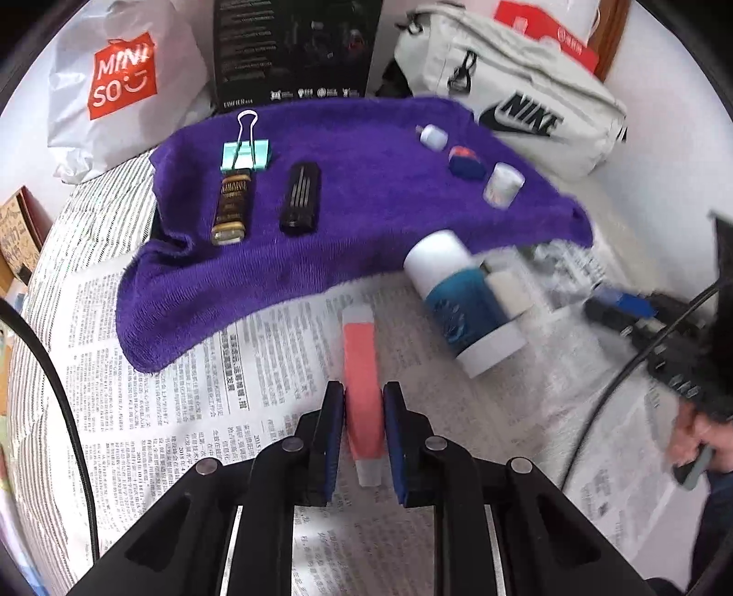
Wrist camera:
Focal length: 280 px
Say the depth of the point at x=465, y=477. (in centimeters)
about 6.2 centimeters
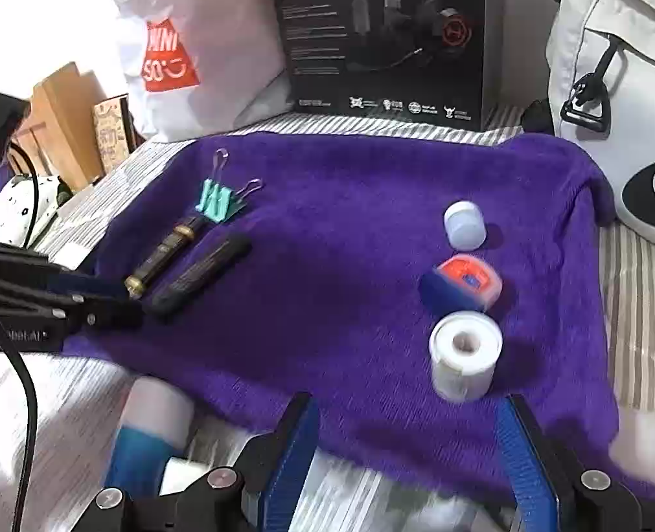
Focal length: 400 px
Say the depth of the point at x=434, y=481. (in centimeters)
about 13.6 centimeters
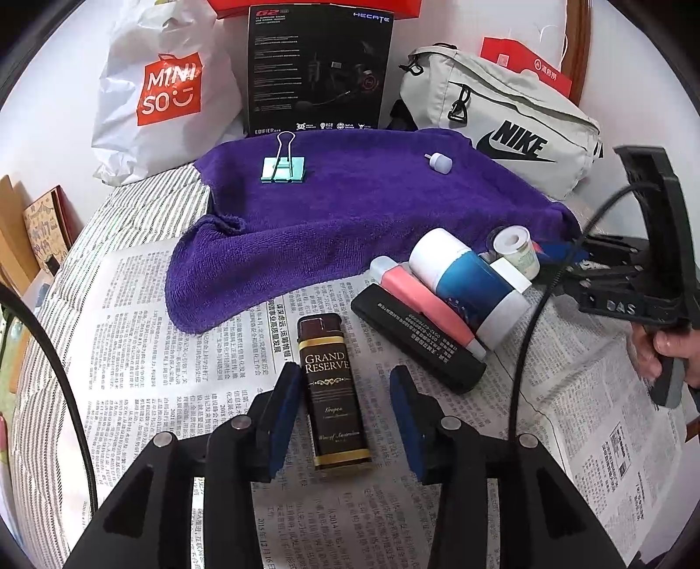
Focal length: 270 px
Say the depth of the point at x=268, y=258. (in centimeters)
about 13.8 centimeters
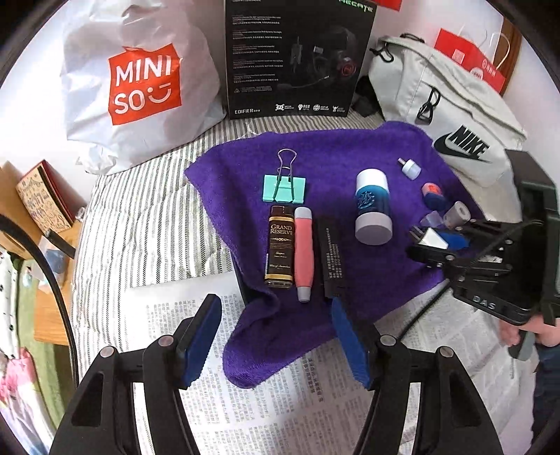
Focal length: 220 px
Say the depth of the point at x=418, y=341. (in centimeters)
about 16.0 centimeters
